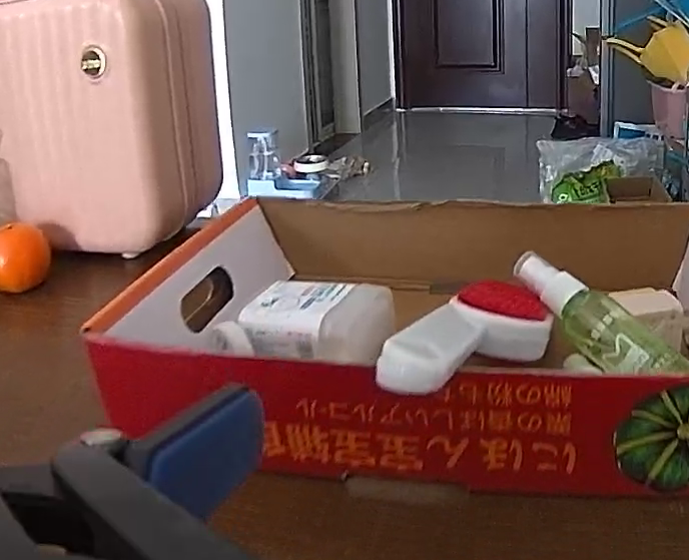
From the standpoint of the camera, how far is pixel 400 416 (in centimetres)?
32.1

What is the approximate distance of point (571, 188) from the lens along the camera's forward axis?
250.1 centimetres

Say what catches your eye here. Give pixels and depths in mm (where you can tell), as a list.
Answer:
- spray bottle (601, 322): 365 mm
- brush (466, 332)

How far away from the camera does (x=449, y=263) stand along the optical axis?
1.736ft

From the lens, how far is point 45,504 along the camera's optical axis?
0.085 meters

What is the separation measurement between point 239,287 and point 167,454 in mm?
400

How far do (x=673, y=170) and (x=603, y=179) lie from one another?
27.5 cm

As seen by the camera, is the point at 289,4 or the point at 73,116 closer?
the point at 73,116

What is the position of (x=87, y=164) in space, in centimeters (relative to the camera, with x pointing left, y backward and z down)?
(22.4, -61.1, -9.3)

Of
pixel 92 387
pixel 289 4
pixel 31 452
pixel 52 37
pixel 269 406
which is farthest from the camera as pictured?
pixel 289 4

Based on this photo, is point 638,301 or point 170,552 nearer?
point 170,552

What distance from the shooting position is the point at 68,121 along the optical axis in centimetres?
60.0

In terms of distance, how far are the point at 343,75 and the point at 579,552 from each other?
157.96 inches

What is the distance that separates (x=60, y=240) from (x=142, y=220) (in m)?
0.099

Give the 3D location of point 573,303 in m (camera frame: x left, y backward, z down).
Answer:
(-0.120, -0.380, 0.013)

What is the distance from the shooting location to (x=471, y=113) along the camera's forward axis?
4737mm

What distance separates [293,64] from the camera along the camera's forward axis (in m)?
3.500

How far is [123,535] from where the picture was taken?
0.240 ft
